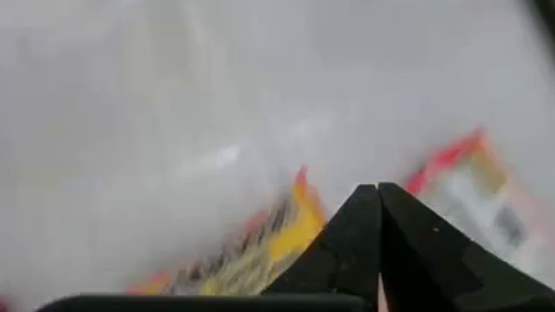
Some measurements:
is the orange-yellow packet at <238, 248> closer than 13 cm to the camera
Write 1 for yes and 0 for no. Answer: 0
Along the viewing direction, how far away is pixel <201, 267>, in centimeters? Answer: About 30.1 cm
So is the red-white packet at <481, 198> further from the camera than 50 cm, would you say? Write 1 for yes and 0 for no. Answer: 0
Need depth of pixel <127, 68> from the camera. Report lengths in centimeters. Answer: About 31.9 cm
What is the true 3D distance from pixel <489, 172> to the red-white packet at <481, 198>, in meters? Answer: About 0.024 m
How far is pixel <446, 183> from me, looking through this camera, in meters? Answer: About 0.342 m
